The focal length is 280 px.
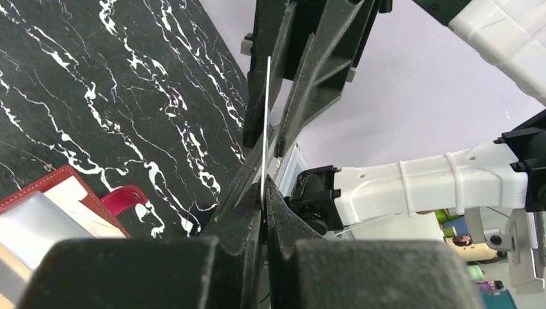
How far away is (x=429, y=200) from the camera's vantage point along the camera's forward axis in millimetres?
320

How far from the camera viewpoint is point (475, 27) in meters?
0.206

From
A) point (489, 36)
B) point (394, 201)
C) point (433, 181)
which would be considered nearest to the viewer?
point (489, 36)

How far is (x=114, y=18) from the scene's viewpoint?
0.336m

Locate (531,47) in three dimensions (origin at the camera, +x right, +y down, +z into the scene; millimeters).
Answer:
(202, -84, 211)

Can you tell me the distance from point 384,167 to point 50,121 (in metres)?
0.357

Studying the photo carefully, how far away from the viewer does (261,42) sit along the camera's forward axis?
0.432 ft

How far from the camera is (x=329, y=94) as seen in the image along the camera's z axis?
6.80 inches

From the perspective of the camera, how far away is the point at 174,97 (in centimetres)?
38.2

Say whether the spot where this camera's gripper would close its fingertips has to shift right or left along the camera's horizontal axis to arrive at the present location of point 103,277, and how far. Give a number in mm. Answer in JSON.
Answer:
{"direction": "left", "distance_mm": 16}

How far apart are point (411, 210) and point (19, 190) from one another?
0.382 metres

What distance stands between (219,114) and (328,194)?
8.86 inches

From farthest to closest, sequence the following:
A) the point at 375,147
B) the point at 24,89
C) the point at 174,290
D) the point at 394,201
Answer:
the point at 375,147 → the point at 394,201 → the point at 24,89 → the point at 174,290

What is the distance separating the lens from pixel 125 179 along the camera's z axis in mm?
283

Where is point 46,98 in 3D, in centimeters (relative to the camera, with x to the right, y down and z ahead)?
(-19.5, -5.2, 24.3)

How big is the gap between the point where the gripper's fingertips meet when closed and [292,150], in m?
0.519

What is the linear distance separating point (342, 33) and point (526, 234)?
2.188 feet

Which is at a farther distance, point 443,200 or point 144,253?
point 443,200

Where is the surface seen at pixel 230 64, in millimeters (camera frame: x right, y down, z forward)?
(-73, -184, 549)

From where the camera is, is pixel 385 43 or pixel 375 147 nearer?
pixel 385 43

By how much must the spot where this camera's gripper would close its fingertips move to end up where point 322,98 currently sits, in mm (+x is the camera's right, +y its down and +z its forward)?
(36, -53, 19)

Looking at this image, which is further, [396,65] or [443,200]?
[396,65]

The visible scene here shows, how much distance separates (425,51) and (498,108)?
0.180 meters

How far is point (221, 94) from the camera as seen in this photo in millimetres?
485

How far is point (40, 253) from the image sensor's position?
0.639 ft

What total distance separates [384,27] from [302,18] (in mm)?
420

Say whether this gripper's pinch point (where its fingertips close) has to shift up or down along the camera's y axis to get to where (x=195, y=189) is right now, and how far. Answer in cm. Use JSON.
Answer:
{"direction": "down", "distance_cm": 2.4}
